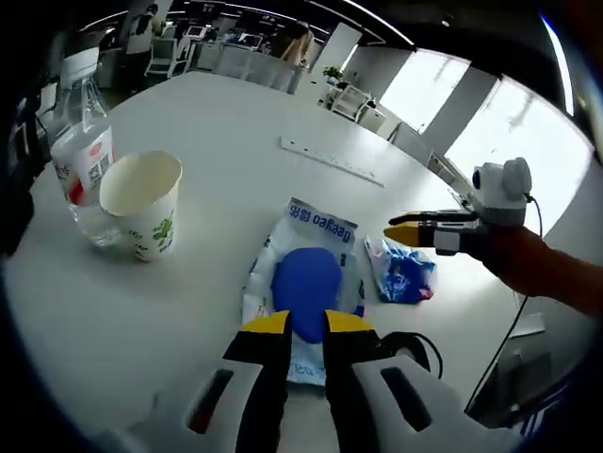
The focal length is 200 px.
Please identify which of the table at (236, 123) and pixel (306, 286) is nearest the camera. Pixel (306, 286).
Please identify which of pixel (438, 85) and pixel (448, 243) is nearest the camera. Pixel (448, 243).
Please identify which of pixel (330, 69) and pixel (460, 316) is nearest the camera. Pixel (460, 316).
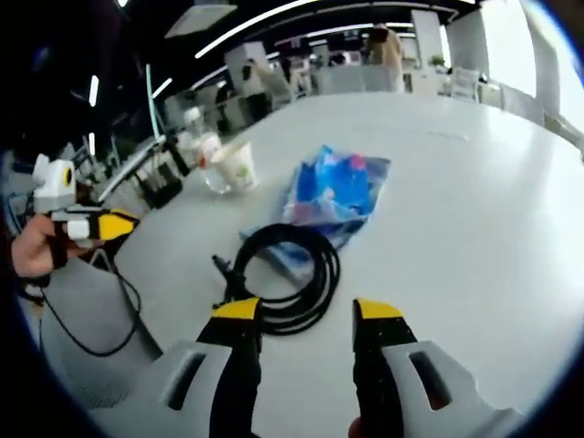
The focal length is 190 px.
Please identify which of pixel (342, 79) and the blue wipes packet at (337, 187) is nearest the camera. The blue wipes packet at (337, 187).
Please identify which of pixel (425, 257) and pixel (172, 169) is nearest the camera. Pixel (425, 257).
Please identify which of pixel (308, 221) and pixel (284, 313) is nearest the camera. Pixel (284, 313).
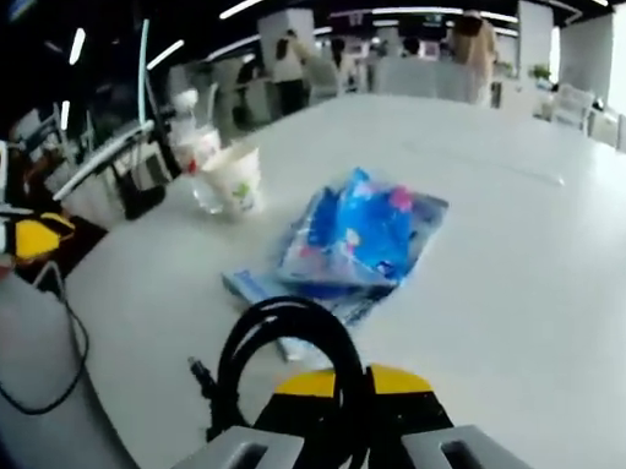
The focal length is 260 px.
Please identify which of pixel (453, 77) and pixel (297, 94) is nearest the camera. Pixel (453, 77).
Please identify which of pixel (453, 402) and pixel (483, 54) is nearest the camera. Pixel (453, 402).
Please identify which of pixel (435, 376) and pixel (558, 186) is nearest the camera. Pixel (435, 376).
